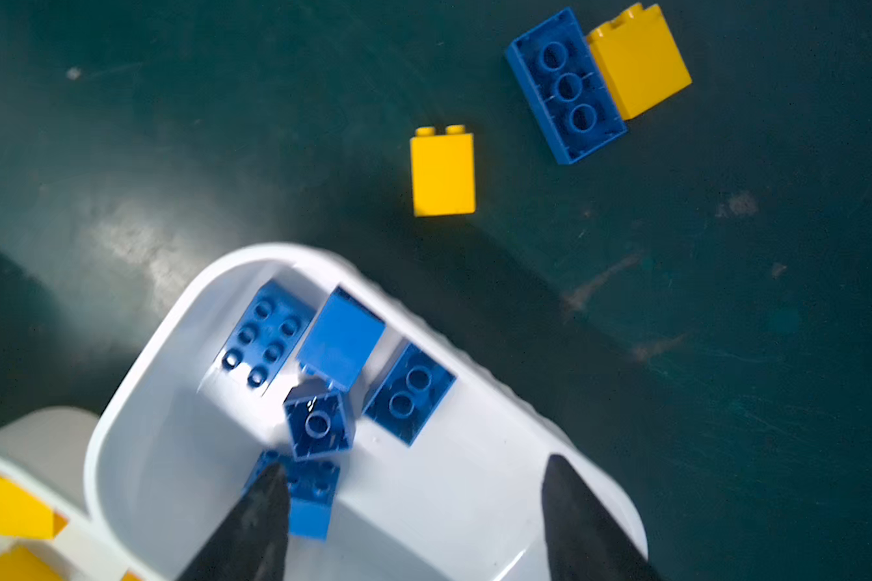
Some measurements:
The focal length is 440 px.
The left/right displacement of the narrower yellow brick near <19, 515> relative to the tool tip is 21 cm left.
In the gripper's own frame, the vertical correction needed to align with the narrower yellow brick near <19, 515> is 14 cm down.
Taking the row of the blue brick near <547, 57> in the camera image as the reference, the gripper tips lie below it.
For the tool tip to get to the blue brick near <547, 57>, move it 7 cm right, 6 cm up and 17 cm forward.
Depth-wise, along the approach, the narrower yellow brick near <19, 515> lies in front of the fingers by 9 cm.
